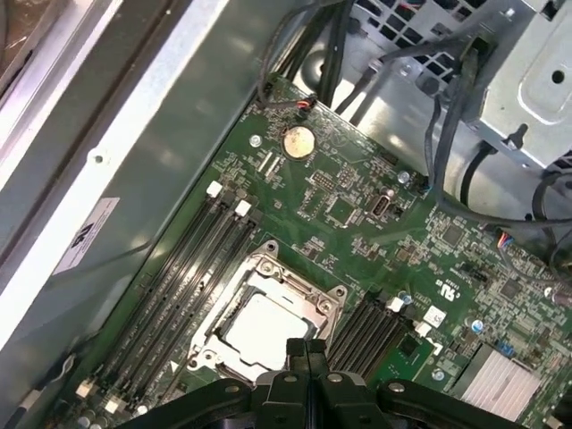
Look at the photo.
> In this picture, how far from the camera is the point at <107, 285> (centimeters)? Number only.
18.9
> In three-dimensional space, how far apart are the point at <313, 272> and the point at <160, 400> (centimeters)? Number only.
13.3
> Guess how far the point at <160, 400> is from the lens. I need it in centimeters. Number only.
23.5
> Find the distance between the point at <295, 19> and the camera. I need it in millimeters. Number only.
211
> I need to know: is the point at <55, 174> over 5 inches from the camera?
No
